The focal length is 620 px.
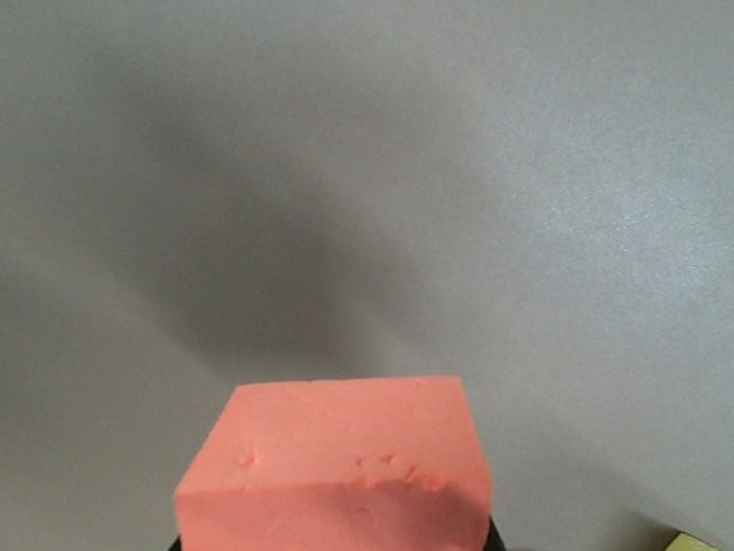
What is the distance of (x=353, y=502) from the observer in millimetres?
119

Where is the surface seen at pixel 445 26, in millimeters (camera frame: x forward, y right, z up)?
(243, 31, 98)

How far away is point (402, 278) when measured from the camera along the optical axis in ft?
0.878

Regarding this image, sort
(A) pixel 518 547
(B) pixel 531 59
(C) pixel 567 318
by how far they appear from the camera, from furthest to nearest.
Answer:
(A) pixel 518 547, (C) pixel 567 318, (B) pixel 531 59

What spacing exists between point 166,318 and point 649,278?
0.704 feet

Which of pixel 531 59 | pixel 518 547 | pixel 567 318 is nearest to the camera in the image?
pixel 531 59

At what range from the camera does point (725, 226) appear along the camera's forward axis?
245mm

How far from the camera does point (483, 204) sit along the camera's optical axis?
0.256 m

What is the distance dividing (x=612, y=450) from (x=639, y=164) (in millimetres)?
127

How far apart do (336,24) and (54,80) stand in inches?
4.90

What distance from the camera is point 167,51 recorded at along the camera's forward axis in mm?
259

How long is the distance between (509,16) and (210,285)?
0.169 m

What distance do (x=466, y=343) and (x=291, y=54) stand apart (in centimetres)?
14.3

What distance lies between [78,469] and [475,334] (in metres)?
0.210

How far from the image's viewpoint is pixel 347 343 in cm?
27.8

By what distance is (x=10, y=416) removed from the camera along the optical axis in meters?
0.309

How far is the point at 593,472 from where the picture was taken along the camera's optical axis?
10.87 inches

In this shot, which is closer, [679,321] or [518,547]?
[679,321]

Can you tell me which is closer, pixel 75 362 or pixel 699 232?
pixel 699 232

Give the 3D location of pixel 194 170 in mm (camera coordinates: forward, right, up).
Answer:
(269, -74, 45)

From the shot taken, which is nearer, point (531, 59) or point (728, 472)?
point (531, 59)

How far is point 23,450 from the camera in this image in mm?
312

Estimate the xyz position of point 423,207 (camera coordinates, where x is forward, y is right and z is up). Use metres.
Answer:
(0.260, 0.024, 0.029)
